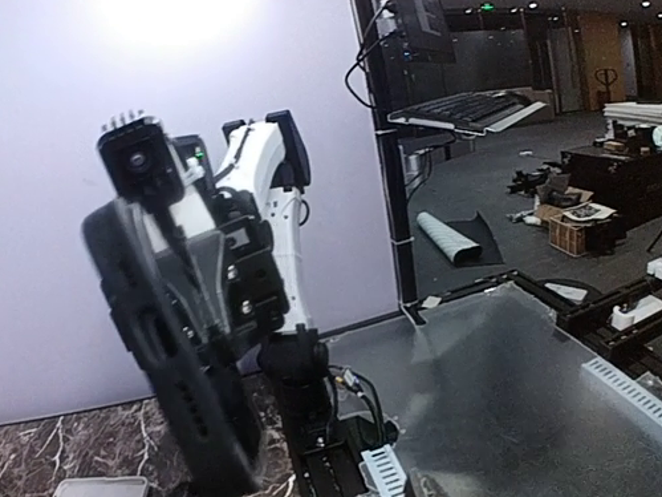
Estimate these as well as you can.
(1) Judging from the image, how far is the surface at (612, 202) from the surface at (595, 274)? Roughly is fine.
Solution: 82 cm
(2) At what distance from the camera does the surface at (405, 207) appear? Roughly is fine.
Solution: 82 cm
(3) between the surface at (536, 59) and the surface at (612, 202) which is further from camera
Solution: the surface at (536, 59)
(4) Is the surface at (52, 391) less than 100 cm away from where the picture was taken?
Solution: yes
